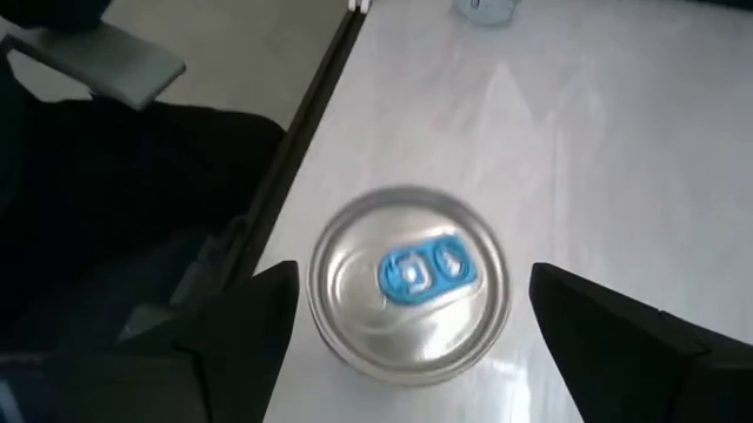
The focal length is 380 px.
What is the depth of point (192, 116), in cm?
28.4
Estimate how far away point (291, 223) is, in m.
0.249
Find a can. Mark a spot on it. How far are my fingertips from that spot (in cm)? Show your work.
Where the fingertips would meet: pixel (417, 279), depth ≈ 10.9 cm
Can: pixel (408, 291), depth ≈ 9.2 cm
Ahead = object depth − fingertip depth = 9.2 − 10.9 = -1.7 cm
Right of the fingertips ≈ -0.4 cm
Down from the fingertips ≈ 0.0 cm
Straight-line distance = √(ahead² + right² + down²) = √((-1.7)² + (-0.4)² + 0.0²) = 1.7 cm
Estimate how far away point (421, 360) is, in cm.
8.9
